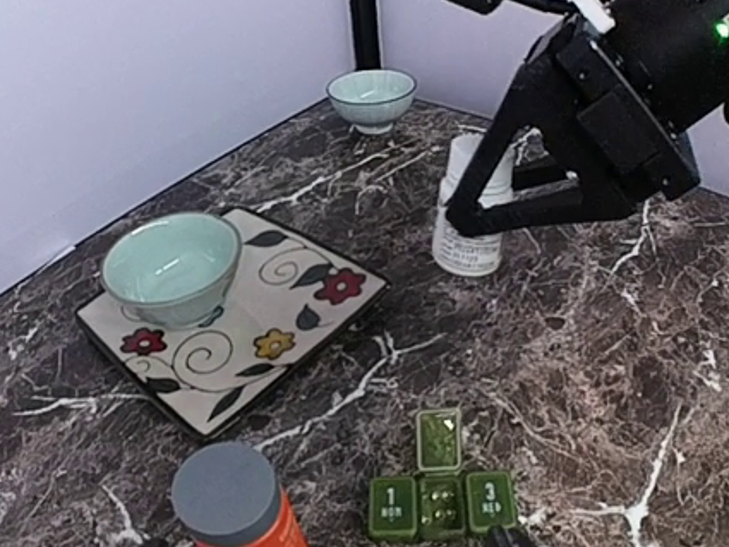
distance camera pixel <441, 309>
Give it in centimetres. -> 49.0 cm
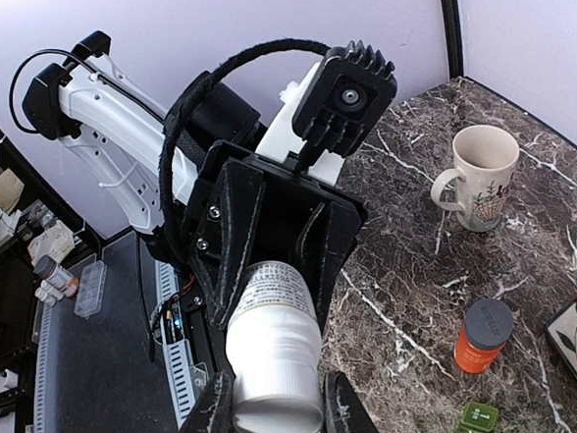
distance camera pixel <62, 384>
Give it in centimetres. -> 50.3 cm
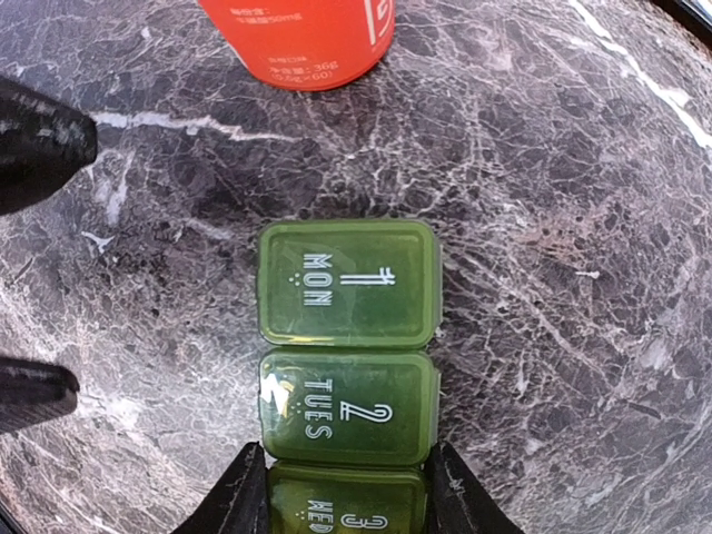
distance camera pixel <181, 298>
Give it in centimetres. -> 11.4 cm
